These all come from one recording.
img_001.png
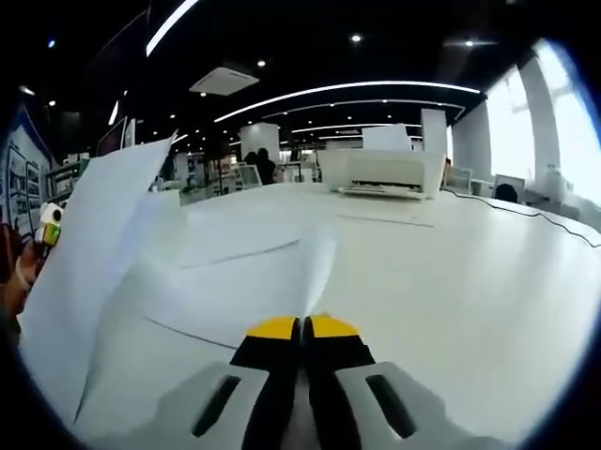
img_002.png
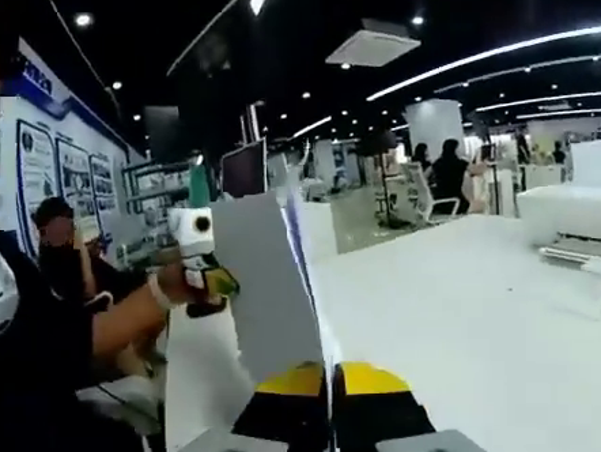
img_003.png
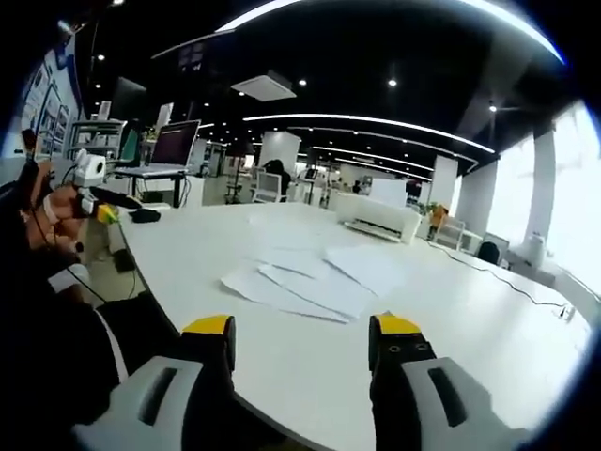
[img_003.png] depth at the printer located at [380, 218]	88.3cm
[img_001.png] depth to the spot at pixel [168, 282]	16.7cm
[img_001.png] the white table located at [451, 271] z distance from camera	15.6cm
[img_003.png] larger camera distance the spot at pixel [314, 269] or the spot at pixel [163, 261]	the spot at pixel [314, 269]
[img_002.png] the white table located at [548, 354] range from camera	23.4cm
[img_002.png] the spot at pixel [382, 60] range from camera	333.9cm
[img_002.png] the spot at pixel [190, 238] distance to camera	37.9cm
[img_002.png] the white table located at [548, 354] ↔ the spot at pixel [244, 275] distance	39.1cm
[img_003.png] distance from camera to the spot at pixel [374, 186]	114.5cm
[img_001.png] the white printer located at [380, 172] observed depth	59.9cm
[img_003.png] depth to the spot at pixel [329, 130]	514.0cm
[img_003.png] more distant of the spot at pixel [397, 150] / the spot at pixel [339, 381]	the spot at pixel [397, 150]
